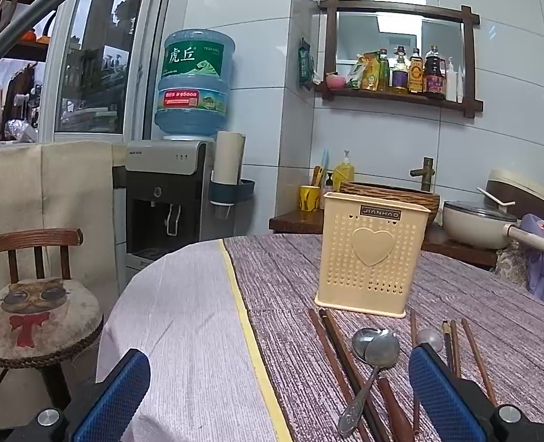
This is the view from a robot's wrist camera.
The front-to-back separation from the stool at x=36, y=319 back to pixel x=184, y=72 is 0.481 meters.
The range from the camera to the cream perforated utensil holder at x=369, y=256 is 0.405 meters.
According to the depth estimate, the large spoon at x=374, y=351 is 0.296 meters from the camera.
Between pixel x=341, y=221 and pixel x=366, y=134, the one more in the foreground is pixel x=341, y=221.
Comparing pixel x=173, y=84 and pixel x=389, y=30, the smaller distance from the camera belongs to pixel x=173, y=84.
